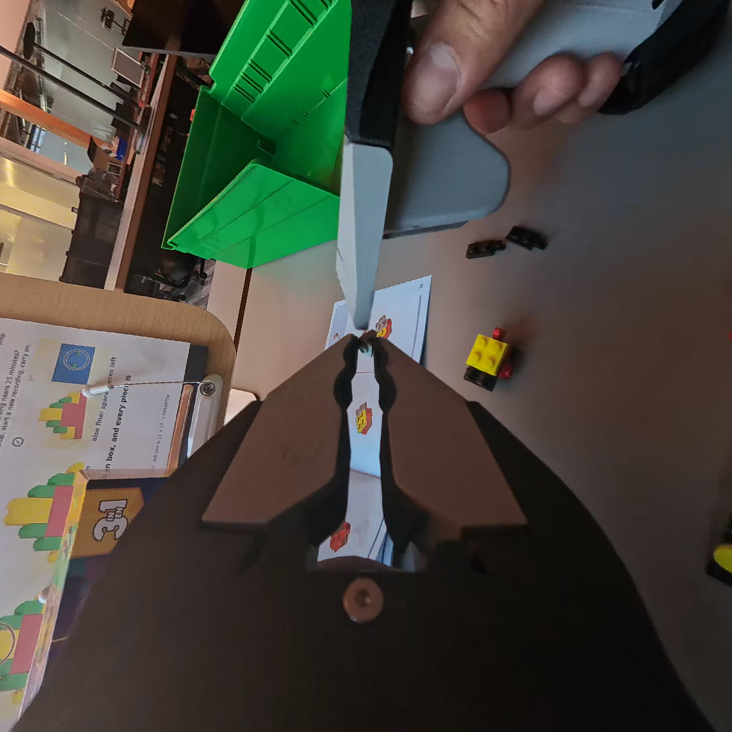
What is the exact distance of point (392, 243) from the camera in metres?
0.25

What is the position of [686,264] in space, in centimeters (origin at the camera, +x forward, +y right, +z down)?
(12.3, 11.9, -3.8)

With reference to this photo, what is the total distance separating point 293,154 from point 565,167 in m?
0.36

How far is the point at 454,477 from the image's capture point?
7.3cm

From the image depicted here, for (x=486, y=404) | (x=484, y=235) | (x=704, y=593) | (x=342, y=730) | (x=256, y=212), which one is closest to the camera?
(x=342, y=730)

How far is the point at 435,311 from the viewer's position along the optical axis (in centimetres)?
20.6

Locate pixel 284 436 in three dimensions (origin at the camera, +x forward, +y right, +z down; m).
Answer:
(0.083, -0.021, 0.018)

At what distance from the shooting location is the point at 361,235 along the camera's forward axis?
116mm

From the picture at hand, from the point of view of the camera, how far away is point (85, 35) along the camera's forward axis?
4.61 metres

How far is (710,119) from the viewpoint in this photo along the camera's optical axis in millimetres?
126

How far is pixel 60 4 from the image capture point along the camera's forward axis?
445.6 cm

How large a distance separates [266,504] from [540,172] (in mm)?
201

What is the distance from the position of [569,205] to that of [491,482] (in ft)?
0.49

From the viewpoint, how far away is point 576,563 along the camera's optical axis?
2.26 inches

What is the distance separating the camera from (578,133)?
16.2 centimetres

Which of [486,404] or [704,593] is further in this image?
[486,404]

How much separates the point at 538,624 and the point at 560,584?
0.037 ft

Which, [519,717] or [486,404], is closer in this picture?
[519,717]

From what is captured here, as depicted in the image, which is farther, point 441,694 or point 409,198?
point 409,198

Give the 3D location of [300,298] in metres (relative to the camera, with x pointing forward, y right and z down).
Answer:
(0.337, -0.068, -0.069)

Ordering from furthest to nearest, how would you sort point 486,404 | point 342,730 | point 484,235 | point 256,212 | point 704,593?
point 256,212 > point 484,235 > point 486,404 > point 704,593 > point 342,730

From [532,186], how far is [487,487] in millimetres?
171

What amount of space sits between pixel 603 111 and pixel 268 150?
447mm
